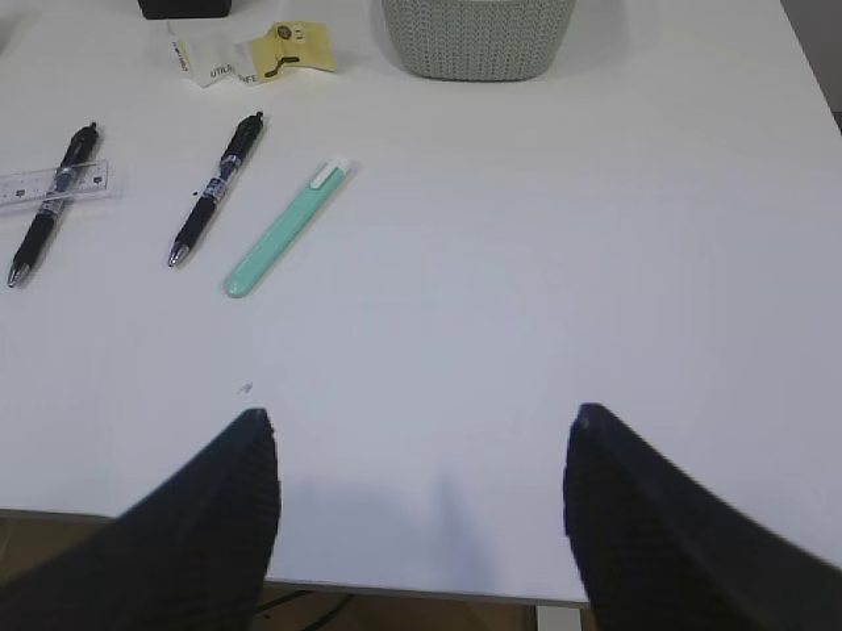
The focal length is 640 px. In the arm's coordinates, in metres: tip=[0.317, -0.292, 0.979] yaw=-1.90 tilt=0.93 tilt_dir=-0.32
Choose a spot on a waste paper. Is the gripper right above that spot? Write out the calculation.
Waste paper: pixel (250, 51)
Going straight down, the gripper lands at: (420, 561)
Gap right in the picture ≈ -0.122 m
Gap up in the picture ≈ 0.366 m
Picture right, in the arm's axes = (cos(yaw), sin(yaw)) = (cos(-1.90), sin(-1.90)) = (-0.323, -0.946)
Picture up, in the arm's axes = (-sin(yaw), cos(yaw)) = (0.946, -0.323)
Move = gap right × picture right + gap up × picture up = -0.122 × (-0.323, -0.946) + 0.366 × (0.946, -0.323) = (0.386, -0.003) m
New position = tip + move = (0.317, -0.292) + (0.386, -0.003) = (0.703, -0.295) m
Distance to move = √(0.386² + (-0.003)²) = 0.386 m
Lined up (within 0.02 m)? 0.386 ≥ 0.02, so no
